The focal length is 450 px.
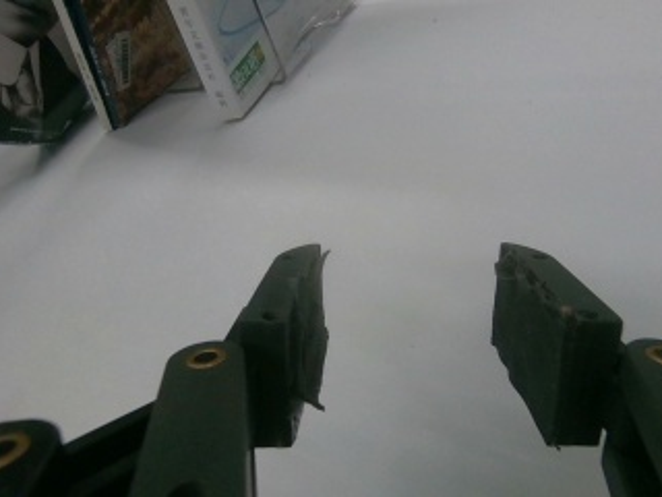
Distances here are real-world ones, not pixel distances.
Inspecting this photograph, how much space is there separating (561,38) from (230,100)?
8.02 inches

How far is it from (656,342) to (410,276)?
0.341 ft

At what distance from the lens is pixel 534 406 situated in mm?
77

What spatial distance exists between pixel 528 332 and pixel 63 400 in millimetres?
179

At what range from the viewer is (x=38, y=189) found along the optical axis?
0.325 m

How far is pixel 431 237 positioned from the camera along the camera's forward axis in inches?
6.94

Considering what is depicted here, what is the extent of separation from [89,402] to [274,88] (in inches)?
9.02

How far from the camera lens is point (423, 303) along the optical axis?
6.16 inches

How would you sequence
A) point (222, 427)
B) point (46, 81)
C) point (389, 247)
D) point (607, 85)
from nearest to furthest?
point (222, 427) → point (389, 247) → point (607, 85) → point (46, 81)

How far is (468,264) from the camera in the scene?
161 mm

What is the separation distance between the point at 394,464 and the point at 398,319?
1.88 inches

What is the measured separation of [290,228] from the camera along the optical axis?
8.23 inches

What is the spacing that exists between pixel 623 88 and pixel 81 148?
1.172 ft

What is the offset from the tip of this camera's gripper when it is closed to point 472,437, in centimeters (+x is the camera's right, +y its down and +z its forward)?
(2.1, 4.6, 1.0)

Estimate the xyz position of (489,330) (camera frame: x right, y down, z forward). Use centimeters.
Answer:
(5.1, 2.6, 14.1)

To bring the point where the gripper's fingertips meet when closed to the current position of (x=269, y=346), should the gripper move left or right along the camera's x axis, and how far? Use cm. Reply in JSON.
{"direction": "left", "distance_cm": 2.8}

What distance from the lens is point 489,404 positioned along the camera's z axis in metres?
0.126

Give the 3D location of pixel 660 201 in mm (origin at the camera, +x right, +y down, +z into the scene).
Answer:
(118, -17, 151)

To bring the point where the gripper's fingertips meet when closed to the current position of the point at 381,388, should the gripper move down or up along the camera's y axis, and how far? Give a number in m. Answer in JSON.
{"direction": "down", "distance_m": 0.037}

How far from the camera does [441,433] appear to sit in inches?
4.92

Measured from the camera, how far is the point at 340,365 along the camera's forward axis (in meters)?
0.151

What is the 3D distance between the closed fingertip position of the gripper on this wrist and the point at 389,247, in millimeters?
70

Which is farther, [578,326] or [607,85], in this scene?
[607,85]

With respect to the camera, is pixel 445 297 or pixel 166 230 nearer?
pixel 445 297

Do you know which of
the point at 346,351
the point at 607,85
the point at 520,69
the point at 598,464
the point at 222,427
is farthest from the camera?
the point at 520,69

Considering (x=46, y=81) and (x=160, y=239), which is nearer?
(x=160, y=239)

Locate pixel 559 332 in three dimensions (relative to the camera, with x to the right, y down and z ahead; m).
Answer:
(0.036, 0.013, 0.069)
